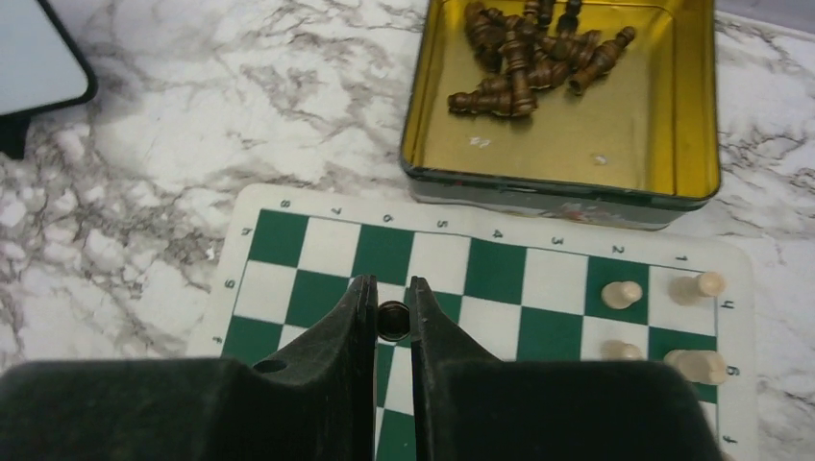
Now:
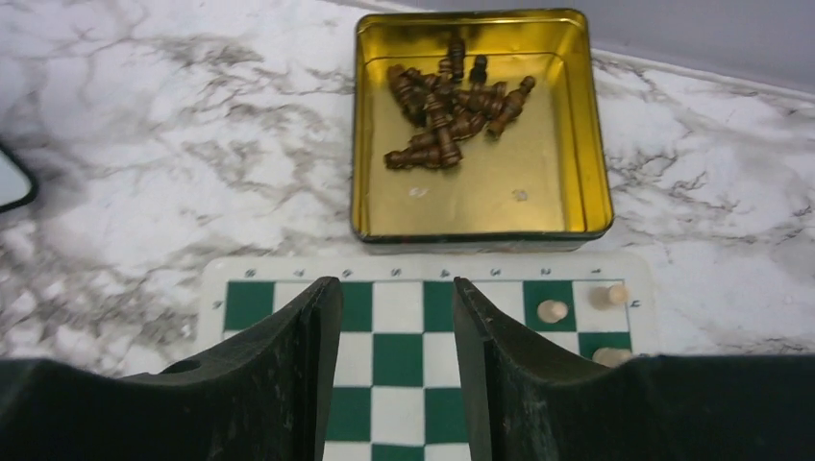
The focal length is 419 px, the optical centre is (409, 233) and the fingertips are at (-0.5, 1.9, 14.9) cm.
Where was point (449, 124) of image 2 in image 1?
[527, 68]
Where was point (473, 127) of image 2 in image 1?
[554, 76]
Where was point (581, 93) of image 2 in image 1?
[691, 54]
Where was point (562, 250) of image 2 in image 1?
[643, 227]
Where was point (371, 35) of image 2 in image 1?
out of view
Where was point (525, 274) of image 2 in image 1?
[593, 248]
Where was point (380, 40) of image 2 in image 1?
out of view
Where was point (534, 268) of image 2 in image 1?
[605, 244]
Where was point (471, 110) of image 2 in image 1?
[554, 59]
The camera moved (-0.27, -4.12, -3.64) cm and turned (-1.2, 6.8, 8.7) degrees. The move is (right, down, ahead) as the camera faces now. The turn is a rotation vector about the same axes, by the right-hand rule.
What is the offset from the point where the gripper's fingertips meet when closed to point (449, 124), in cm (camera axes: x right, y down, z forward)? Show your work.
In image 1: (527, 68)
Lens distortion: small
With the camera's turn undone = (527, 68) rotated by (1.2, -6.8, -8.7) degrees = (449, 50)
Disparity in y = 50 - 124 = -74 px
Pixels from centre = 50 - 233 = -183 px
Depth = (focal length * move down - pixels from centre * move ahead) / disparity = (419 * (-4.12) - (-183) * (-3.64)) / (-74) = (-1726.28 - 666.12) / (-74) = -2392.4 / (-74) = 32.3 cm
Right of the camera = (x - centre x) * depth / focal length = (449 - 409) * 32.3 / 419 = 3.1 cm
Down from the camera = (y - centre y) * depth / focal length = (124 - 233) * 32.3 / 419 = -8.4 cm
From the fingertips = (right, down, depth) - fingertips = (3.1, -8.4, 32.3) - (-0.5, 1.9, 14.9) = (3.6, -10.3, 17.4) cm
Between the fingers? no
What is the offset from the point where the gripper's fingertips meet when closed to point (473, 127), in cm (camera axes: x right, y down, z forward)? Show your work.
In image 1: (554, 76)
Lens distortion: small
With the camera's turn undone = (554, 76) rotated by (1.2, -6.8, -8.7) degrees = (476, 55)
Disparity in y = 55 - 127 = -72 px
Pixels from centre = 55 - 233 = -178 px
Depth = (focal length * move down - pixels from centre * move ahead) / disparity = (419 * (-4.12) - (-178) * (-3.64)) / (-72) = (-1726.28 - 647.92) / (-72) = -2374.2 / (-72) = 33.0 cm
Right of the camera = (x - centre x) * depth / focal length = (473 - 409) * 33.0 / 419 = 5.0 cm
Down from the camera = (y - centre y) * depth / focal length = (127 - 233) * 33.0 / 419 = -8.3 cm
From the fingertips = (right, down, depth) - fingertips = (5.0, -8.3, 33.0) - (-0.5, 1.9, 14.9) = (5.5, -10.2, 18.1) cm
Between the fingers? no
